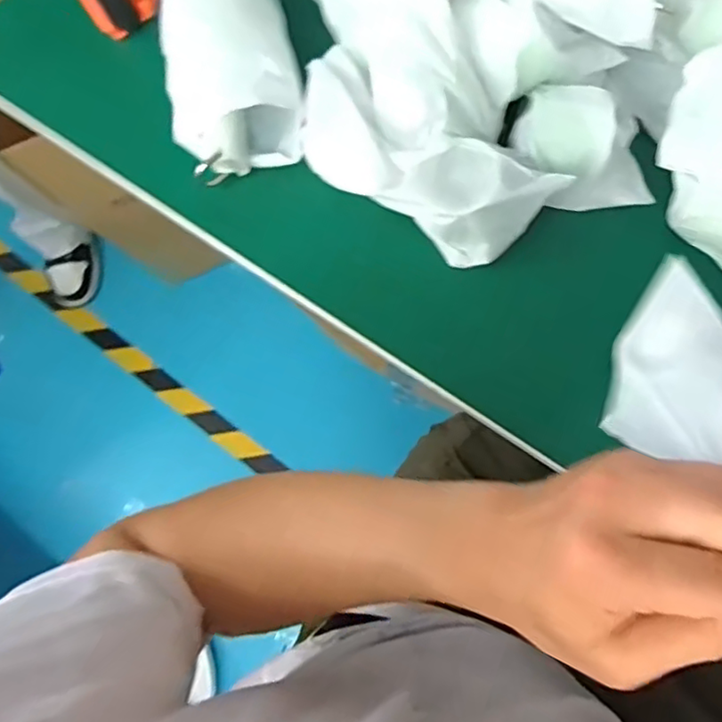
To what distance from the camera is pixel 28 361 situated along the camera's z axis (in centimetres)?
143.4

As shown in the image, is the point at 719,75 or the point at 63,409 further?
the point at 63,409

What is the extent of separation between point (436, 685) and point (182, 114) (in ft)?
1.409

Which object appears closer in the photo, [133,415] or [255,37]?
[255,37]

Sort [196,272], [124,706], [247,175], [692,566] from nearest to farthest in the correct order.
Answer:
[692,566]
[124,706]
[247,175]
[196,272]

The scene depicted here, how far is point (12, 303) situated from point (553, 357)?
4.337 feet

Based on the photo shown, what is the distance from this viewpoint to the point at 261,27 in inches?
18.35

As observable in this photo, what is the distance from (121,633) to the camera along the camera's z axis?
1.051 ft

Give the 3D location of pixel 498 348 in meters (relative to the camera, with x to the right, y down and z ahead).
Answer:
(0.135, -0.014, 0.577)

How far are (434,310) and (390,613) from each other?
0.266 m

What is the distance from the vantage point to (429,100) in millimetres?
416

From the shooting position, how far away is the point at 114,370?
1.382 m

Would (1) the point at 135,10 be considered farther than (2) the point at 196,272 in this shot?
No

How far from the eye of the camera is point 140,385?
1371 millimetres

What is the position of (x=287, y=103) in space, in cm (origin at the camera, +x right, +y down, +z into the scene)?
(-5.0, -19.1, 45.3)

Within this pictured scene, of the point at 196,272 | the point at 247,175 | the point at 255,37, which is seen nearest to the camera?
the point at 255,37

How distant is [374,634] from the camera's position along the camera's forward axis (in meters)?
0.491

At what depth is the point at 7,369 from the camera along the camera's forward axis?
142.9 cm

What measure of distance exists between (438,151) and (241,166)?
171 mm

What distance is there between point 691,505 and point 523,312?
35.5 centimetres

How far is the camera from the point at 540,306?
0.551 m

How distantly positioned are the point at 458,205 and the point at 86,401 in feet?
3.851

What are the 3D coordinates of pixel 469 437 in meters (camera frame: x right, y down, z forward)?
(0.108, 0.070, 0.590)
